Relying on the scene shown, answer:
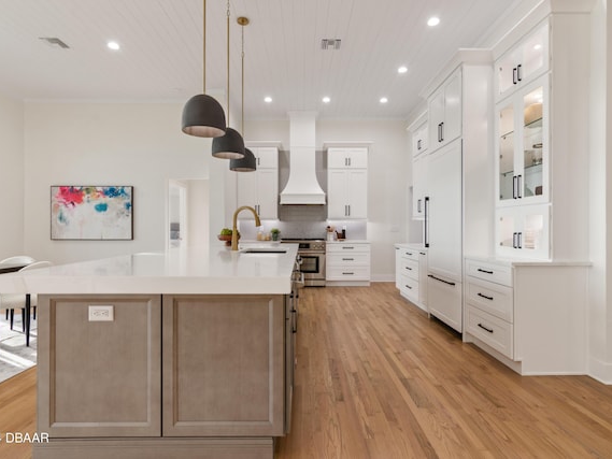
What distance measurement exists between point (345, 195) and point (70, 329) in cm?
574

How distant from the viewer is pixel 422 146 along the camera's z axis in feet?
18.5

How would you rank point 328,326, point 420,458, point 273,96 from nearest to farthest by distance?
point 420,458 < point 328,326 < point 273,96

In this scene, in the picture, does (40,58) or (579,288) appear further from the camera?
(40,58)

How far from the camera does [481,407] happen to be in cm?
222

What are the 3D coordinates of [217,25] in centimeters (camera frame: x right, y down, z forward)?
(-97, -226, 395)

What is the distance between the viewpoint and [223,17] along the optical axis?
379 centimetres

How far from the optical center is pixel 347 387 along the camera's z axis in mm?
2523

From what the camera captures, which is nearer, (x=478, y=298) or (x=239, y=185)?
(x=478, y=298)

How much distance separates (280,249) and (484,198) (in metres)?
2.08

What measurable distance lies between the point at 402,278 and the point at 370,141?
9.36 ft

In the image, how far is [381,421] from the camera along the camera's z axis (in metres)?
2.06

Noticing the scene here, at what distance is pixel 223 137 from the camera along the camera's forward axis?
2.93 m

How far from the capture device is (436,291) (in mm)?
4178

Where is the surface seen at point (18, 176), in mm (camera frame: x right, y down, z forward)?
(-4838, -888, 6030)

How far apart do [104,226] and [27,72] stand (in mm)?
2478

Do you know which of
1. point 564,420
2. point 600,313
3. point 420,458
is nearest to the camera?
point 420,458

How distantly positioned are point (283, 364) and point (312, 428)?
2.10ft

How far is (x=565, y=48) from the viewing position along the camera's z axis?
2728mm

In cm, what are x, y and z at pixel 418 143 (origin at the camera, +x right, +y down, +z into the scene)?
(184, -140, 582)

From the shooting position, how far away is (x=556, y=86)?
2.74 m

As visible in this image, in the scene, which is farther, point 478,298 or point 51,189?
point 51,189

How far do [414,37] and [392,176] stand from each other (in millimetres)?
3365
